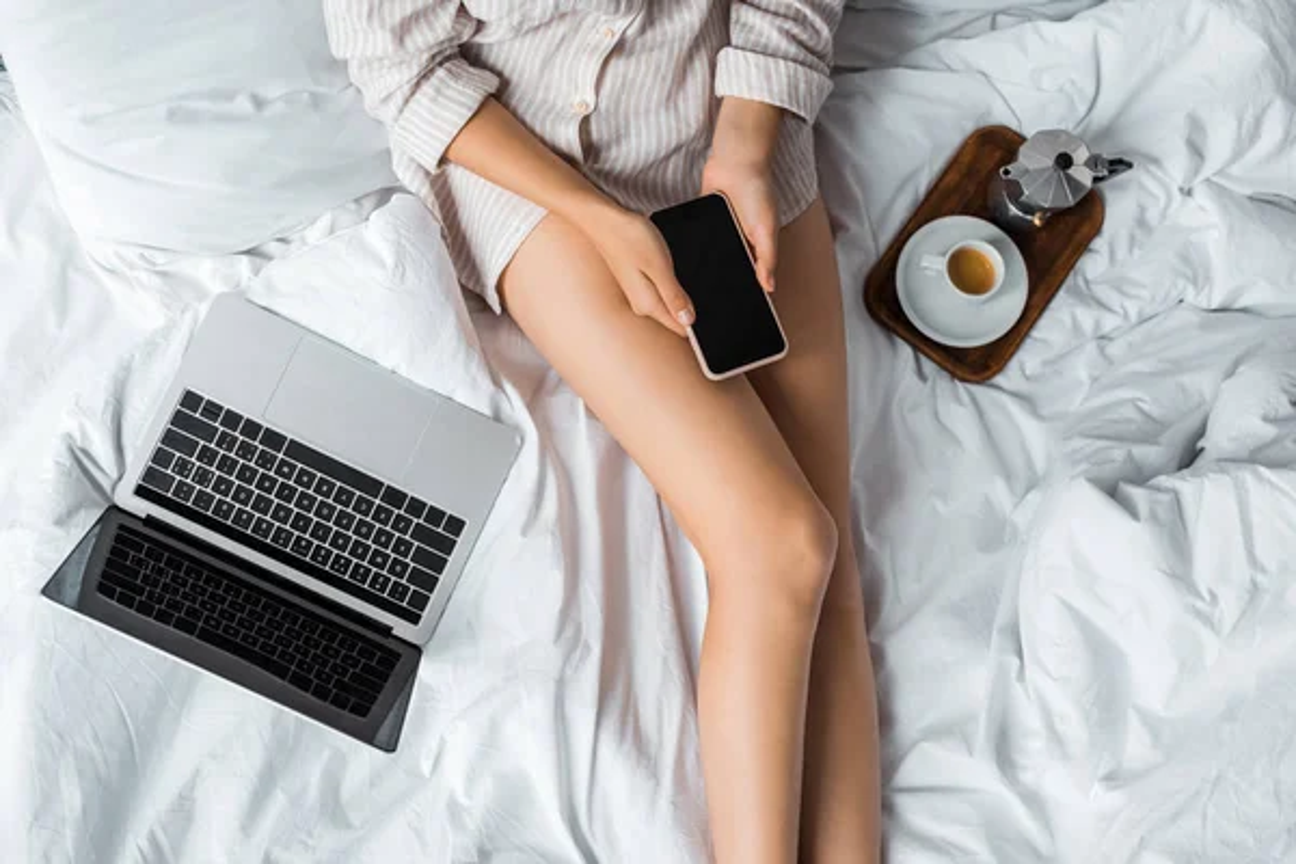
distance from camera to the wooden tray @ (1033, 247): 5.5 feet
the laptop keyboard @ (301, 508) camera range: 5.0 feet
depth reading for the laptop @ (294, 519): 5.0 feet
